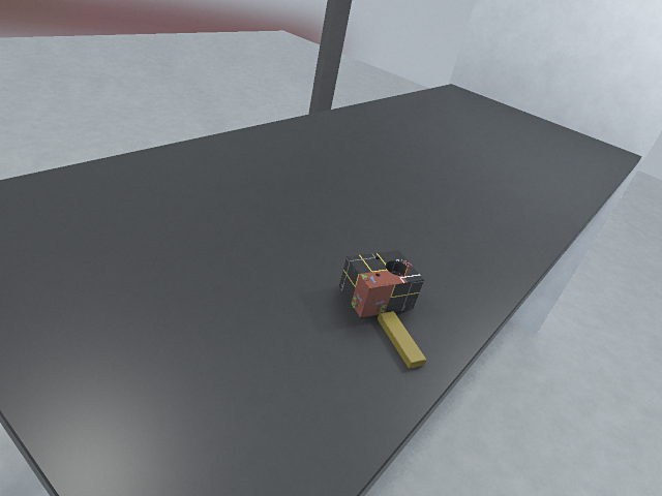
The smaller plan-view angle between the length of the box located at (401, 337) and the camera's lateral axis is 68 deg.
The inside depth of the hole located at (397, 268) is 1.9 cm.
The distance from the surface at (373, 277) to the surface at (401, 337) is 9.1 cm.
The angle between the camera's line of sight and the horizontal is 34 deg.
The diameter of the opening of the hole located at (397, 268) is 3.7 cm.
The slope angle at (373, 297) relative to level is 90 deg.
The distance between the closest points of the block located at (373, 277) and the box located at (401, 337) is 0.7 cm.
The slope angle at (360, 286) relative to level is 89 deg.
